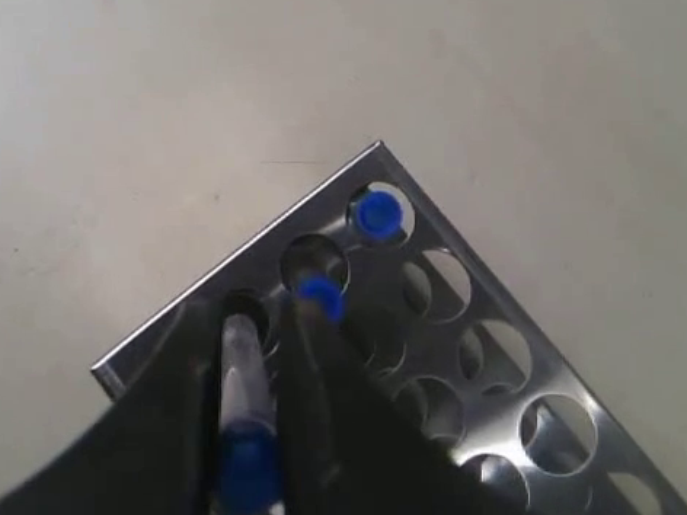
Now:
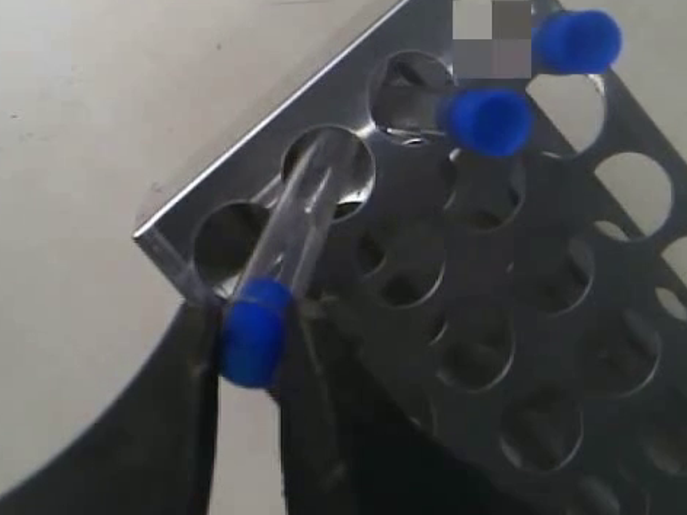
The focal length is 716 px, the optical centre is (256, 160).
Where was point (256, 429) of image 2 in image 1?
out of view
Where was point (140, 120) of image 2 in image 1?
[136, 261]
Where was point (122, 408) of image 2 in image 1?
on the gripper
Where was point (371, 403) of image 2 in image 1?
on the gripper
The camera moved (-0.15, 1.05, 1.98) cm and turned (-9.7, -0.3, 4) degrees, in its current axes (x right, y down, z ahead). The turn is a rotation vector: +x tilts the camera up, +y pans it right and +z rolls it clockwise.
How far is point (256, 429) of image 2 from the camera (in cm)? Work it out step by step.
Same point in image 1: out of view, so can't triangulate
Depth by eye ≈ 27.2 cm
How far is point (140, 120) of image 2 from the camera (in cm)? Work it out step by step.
Same point in image 1: (136, 261)
Lens distortion: small
Without the rotation = (136, 261) rotated by (9.7, 0.3, -4) degrees = (144, 147)
Shift in y = 147 − 120 = 27 px
Pixels from centre = 147 − 160 = -13 px
Depth = (focal length × move down − pixels from centre × move ahead) / shift = (716 × 1.05 − (-13) × 1.98) / 27 = (751.8 − (-25.74)) / 27 = 777.54 / 27 = 28.8 cm
